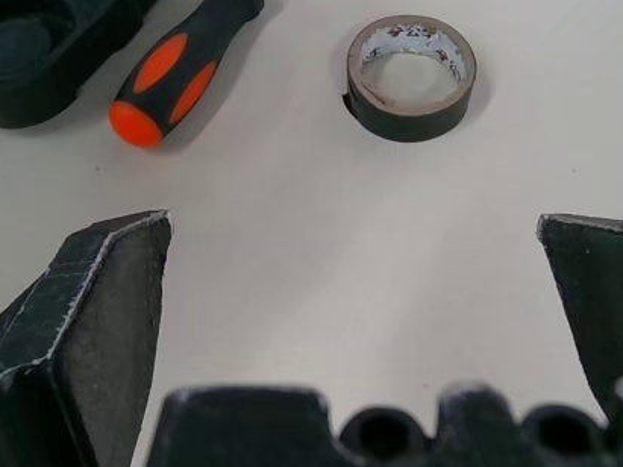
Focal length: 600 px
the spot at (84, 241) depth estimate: 7.7 centimeters
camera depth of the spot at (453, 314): 22.6 centimeters
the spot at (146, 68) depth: 24.9 centimeters
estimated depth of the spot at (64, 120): 27.1 centimeters
